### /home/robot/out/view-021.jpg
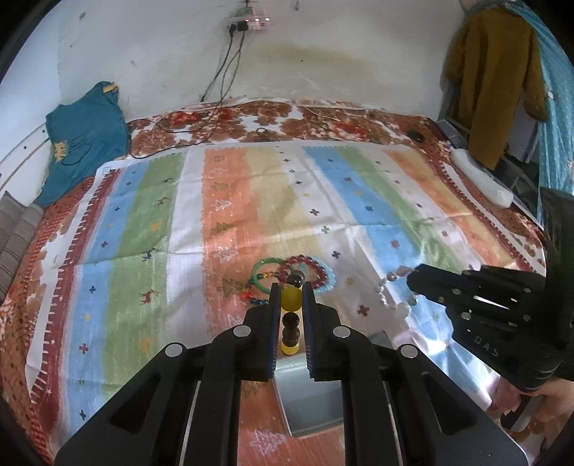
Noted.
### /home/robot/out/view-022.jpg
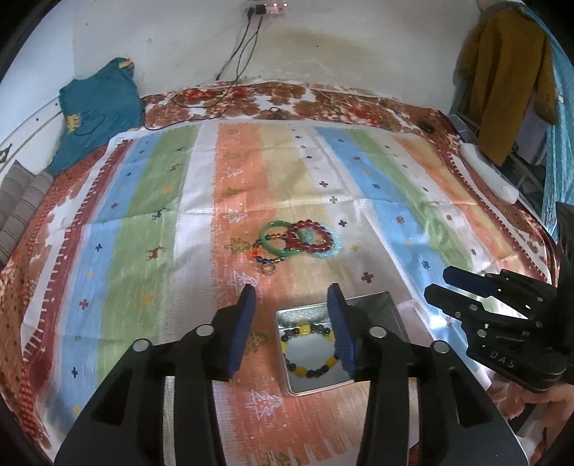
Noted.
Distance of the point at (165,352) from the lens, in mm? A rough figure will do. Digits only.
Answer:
68
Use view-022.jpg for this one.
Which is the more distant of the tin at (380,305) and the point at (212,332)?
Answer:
tin at (380,305)
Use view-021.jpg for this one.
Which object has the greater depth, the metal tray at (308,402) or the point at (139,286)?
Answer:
point at (139,286)
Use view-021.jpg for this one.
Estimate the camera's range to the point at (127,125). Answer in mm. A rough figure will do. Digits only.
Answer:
667
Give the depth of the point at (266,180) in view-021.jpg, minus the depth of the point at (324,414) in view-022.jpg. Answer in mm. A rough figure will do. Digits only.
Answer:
339
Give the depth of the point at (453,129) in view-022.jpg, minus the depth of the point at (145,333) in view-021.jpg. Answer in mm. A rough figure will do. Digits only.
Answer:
613
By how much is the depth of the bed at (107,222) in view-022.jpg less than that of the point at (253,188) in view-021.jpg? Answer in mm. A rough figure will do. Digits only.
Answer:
178
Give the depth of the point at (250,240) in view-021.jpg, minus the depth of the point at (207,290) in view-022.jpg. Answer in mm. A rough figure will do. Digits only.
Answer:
116
